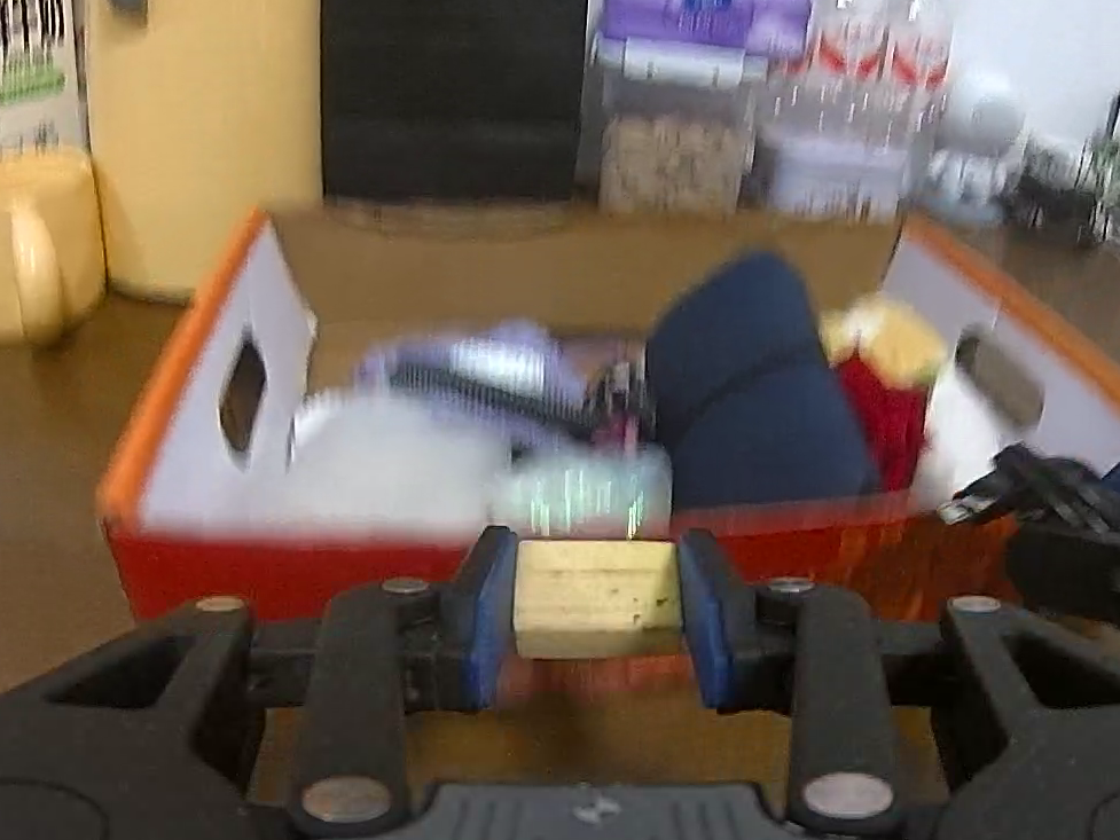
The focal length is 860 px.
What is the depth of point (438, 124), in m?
0.558
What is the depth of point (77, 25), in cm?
46.2
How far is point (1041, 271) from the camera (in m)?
0.604
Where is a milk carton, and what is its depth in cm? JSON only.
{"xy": [17, 32], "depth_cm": 42.3}
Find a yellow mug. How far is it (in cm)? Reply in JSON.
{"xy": [17, 244], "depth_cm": 33.6}
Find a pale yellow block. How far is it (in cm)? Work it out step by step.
Position in the image: (596, 582)
Opposite edges: (595, 541), (596, 661)
Apparent size = √((596 − 595)² + (661 − 541)²) = 120 px
Physical size ≈ 1.9 cm
Depth = focal length × physical size ÷ apparent size = 860 × 1.9 ÷ 120 = 13.6 cm
